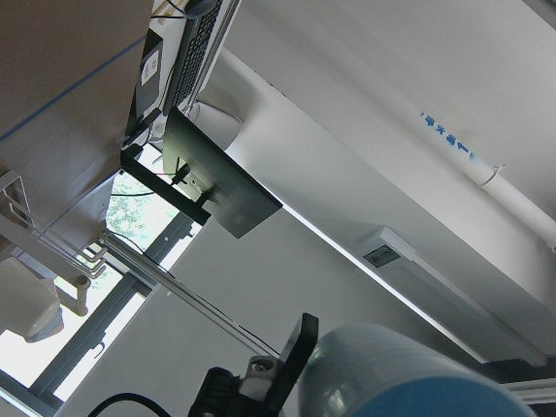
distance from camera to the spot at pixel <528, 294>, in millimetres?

about 2450 mm

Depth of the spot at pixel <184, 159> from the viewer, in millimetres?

about 1112 mm

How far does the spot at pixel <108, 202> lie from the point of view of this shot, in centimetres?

about 115 cm

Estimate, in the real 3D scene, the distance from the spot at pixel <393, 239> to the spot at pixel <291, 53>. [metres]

about 1.18 m

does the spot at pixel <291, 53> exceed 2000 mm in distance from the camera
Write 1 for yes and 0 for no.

1

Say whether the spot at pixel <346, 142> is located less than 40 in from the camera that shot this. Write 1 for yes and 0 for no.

0

